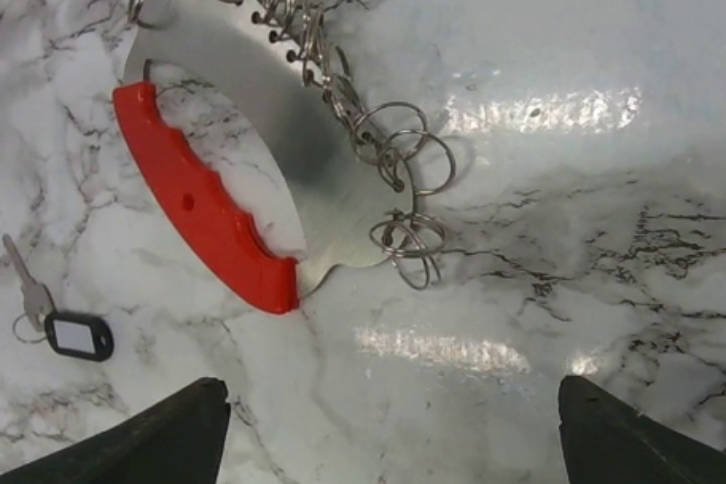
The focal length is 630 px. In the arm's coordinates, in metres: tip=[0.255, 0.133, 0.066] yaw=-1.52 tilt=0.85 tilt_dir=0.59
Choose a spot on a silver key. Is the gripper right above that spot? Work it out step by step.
Silver key: at (37, 300)
Going straight down, the gripper lands at: (483, 345)
Error right in the picture ≈ -0.244 m
Error up in the picture ≈ -0.003 m
Picture right, in the arm's axes = (cos(yaw), sin(yaw)) = (cos(-1.52), sin(-1.52)) = (0.051, -0.999)
Picture up, in the arm's axes = (-sin(yaw), cos(yaw)) = (0.999, 0.051)
Move = error right × picture right + error up × picture up = -0.244 × (0.051, -0.999) + (-0.003) × (0.999, 0.051) = (-0.015, 0.244) m
New position = tip + move = (0.255, 0.133) + (-0.015, 0.244) = (0.240, 0.377) m
Length of the move = √((-0.015)² + 0.244²) = 0.244 m
Lined up (within 0.02 m)? 0.244 ≥ 0.02, so no
